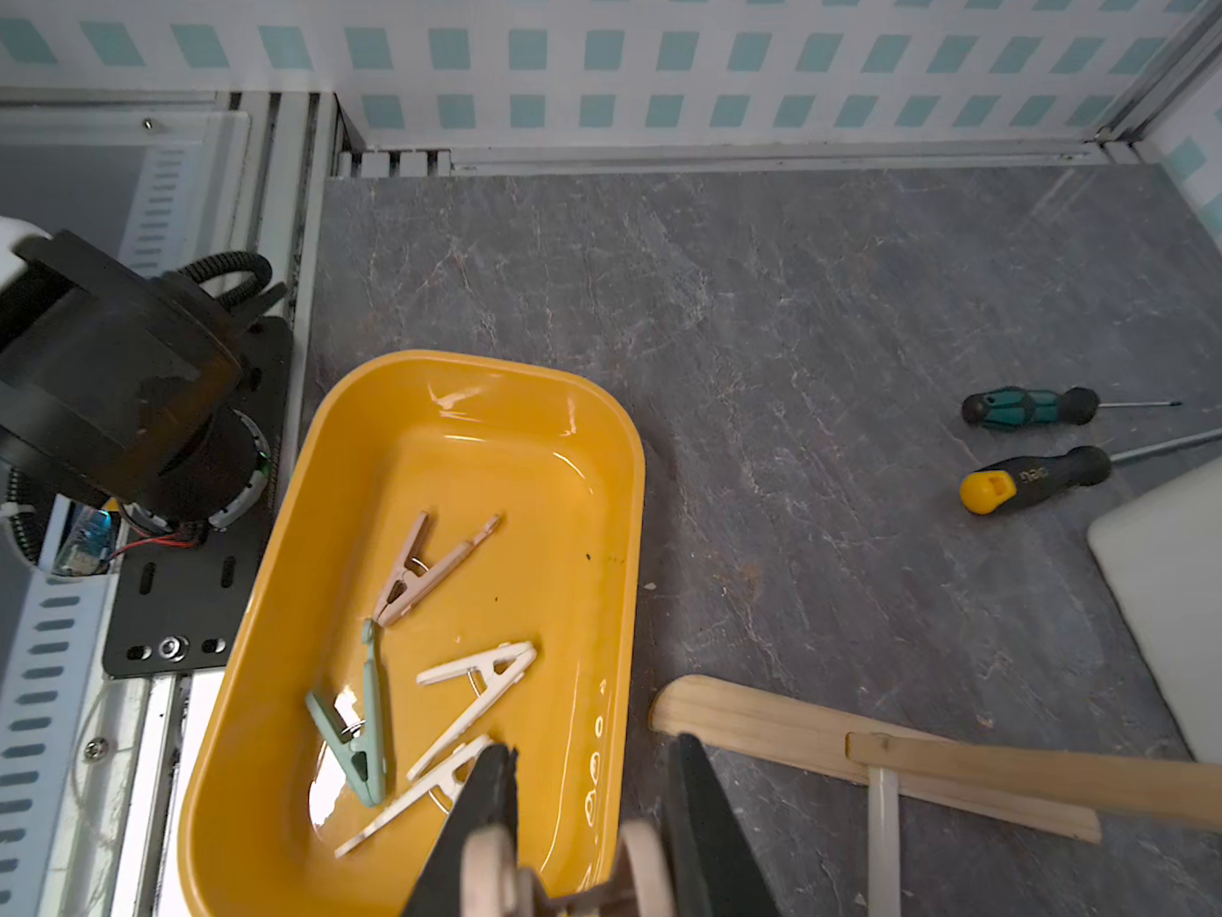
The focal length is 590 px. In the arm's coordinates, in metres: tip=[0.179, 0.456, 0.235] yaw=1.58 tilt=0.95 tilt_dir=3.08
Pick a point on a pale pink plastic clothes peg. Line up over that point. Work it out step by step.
Pale pink plastic clothes peg: pixel (553, 904)
Where the gripper would land: (536, 790)
Offset right in the picture ≈ -0.005 m (as if seen from straight overhead; perspective puts the point's pixel right of the landing spot)
Offset up in the picture ≈ -0.012 m
Picture right, in the arm's axes = (cos(yaw), sin(yaw)) = (cos(1.58), sin(1.58)) = (-0.009, 1.000)
Picture up, in the arm's axes = (-sin(yaw), cos(yaw)) = (-1.000, -0.009)
Move = offset right × picture right + offset up × picture up = -0.005 × (-0.009, 1.000) + (-0.012) × (-1.000, -0.009) = (0.012, -0.005) m
Goal = tip + move = (0.179, 0.456) + (0.012, -0.005) = (0.191, 0.451) m
Length of the move = √(0.012² + (-0.005)²) = 0.013 m
Lined up before the move (within 0.02 m)? 0.013 < 0.02, so yes
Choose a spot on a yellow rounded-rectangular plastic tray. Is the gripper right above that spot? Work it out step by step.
Yellow rounded-rectangular plastic tray: pixel (628, 511)
Where the gripper would land: (536, 790)
Offset right in the picture ≈ 0.037 m
Offset up in the picture ≈ 0.113 m
Picture right, in the arm's axes = (cos(yaw), sin(yaw)) = (cos(1.58), sin(1.58)) = (-0.009, 1.000)
Picture up, in the arm's axes = (-sin(yaw), cos(yaw)) = (-1.000, -0.009)
Move = offset right × picture right + offset up × picture up = 0.037 × (-0.009, 1.000) + 0.113 × (-1.000, -0.009) = (-0.113, 0.036) m
Goal = tip + move = (0.179, 0.456) + (-0.113, 0.036) = (0.066, 0.492) m
Length of the move = √((-0.113)² + 0.036²) = 0.119 m
Lined up (within 0.02 m)? 0.119 ≥ 0.02, so no
